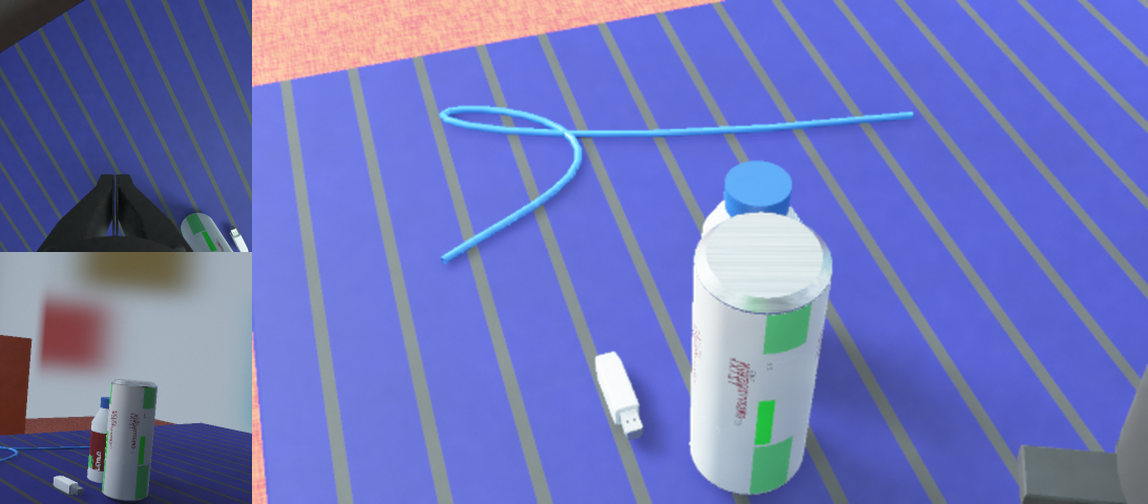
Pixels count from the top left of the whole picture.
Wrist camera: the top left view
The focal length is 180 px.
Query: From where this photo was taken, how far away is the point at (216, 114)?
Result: Approximately 0.273 meters.
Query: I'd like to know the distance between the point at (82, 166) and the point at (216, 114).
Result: Approximately 0.218 meters.
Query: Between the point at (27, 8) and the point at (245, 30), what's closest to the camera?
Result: The point at (245, 30).
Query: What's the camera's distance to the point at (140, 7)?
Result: Approximately 0.250 meters.
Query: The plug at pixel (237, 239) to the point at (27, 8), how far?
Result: Approximately 0.533 meters.
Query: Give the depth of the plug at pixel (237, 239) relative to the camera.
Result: Approximately 0.293 meters.
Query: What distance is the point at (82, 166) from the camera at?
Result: Approximately 0.291 meters.
